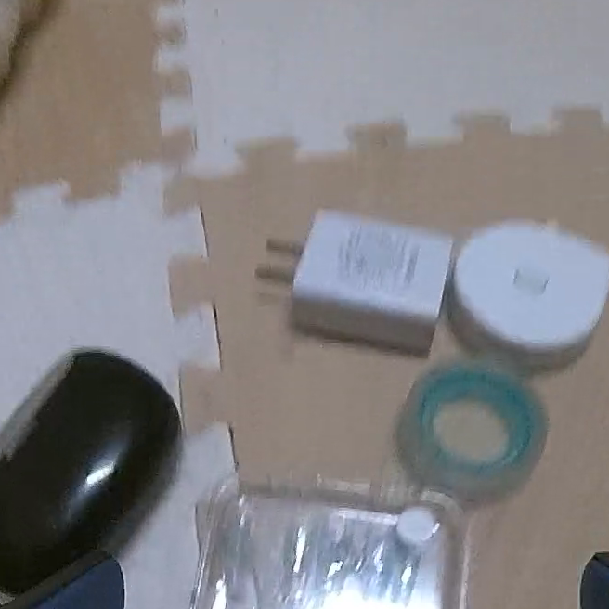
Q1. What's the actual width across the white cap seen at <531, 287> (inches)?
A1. Around 2.0 in

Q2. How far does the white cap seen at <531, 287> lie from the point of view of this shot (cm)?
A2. Around 22.1 cm

